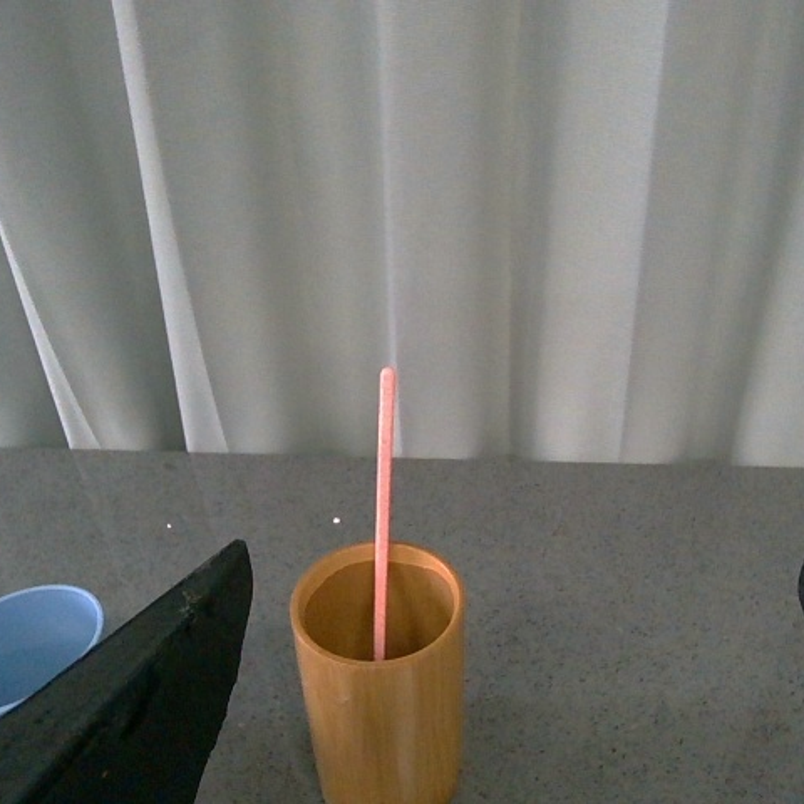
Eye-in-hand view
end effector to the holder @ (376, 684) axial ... 112 millimeters
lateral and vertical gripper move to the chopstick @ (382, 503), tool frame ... 46 millimeters to the left / 139 millimeters down
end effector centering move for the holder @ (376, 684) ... 43 millimeters to the left / 174 millimeters down
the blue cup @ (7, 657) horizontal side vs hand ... left
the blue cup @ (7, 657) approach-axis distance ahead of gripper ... 162 millimeters
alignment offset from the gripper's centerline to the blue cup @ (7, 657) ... 249 millimeters to the left / 221 millimeters down
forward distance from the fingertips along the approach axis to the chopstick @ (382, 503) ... 191 millimeters
